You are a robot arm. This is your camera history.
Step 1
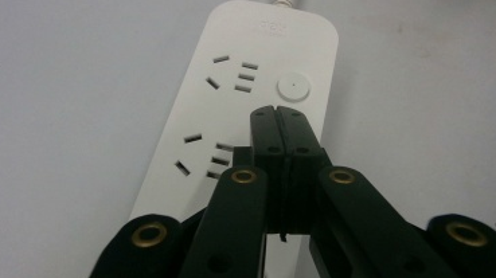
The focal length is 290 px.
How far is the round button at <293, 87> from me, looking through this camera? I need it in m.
~0.133m
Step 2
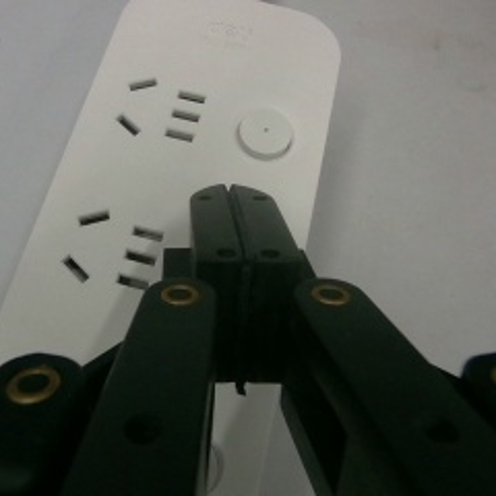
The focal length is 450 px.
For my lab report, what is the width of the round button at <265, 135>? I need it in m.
~0.015m
